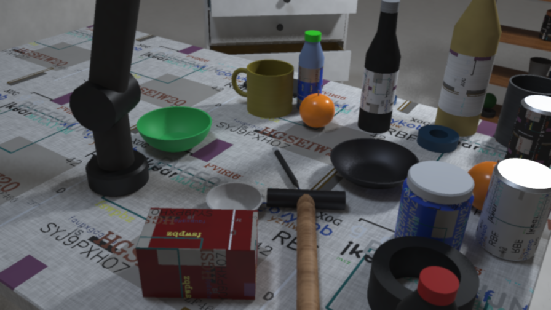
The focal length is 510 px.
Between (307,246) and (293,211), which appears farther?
(293,211)

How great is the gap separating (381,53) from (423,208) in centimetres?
34.9

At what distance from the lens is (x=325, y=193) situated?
713 millimetres

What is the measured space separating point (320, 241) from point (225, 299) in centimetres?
15.4

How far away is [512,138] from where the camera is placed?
794 mm

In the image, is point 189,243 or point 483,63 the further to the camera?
point 483,63

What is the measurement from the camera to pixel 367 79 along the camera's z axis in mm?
889

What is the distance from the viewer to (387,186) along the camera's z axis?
0.737m

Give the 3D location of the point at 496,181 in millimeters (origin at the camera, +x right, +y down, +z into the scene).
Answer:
(265, 32, 614)

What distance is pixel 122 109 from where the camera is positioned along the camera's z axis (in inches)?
26.93

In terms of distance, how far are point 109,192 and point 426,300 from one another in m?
0.489

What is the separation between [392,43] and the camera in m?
0.854

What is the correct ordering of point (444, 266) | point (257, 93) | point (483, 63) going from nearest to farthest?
1. point (444, 266)
2. point (483, 63)
3. point (257, 93)

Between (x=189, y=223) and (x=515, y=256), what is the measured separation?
1.312 feet

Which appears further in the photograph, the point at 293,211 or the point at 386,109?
the point at 386,109

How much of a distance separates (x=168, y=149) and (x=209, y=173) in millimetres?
81

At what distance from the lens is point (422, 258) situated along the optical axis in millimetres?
595

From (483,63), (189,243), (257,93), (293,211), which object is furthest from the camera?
(257,93)

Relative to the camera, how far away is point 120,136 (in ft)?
2.344

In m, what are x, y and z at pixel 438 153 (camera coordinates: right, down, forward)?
(0.278, -0.003, 0.871)

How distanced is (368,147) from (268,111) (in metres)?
0.217

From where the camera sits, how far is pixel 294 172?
2.650 ft

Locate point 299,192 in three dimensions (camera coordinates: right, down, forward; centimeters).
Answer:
(3.3, 5.2, 71.4)
